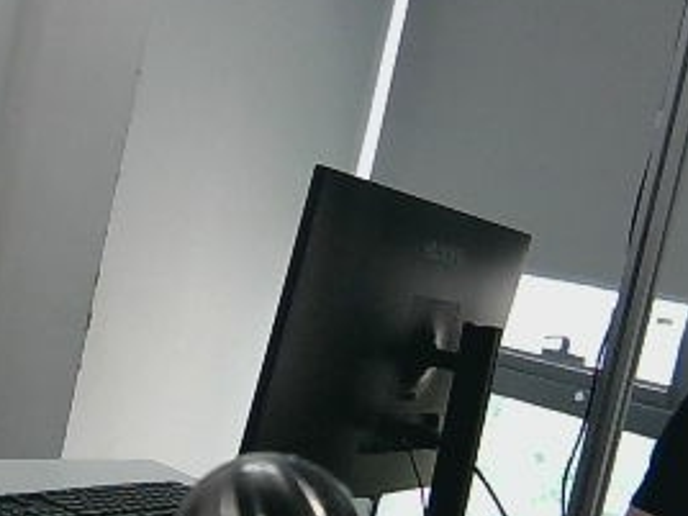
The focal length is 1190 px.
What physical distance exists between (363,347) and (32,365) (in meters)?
1.48

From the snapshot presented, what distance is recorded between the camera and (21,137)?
2.56 metres

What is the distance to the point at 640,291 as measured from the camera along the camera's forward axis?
136.1cm

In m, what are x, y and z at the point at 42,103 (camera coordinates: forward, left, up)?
(2.539, 0.647, 0.333)

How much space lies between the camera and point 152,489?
1.54 m

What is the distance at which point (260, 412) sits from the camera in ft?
3.46

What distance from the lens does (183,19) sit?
2.48m

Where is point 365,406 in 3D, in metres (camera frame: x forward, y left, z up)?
(1.211, -0.022, -0.151)

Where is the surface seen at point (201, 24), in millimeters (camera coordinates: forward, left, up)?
(2525, 300, 489)

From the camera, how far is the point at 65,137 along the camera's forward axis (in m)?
2.50

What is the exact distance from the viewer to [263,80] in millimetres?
2708

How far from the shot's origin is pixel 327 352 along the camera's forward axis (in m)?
1.13

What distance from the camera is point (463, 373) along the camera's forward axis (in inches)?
49.12

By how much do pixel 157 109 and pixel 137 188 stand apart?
0.17 metres

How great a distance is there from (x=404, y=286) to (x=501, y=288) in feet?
0.88

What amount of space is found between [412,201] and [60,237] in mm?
1422
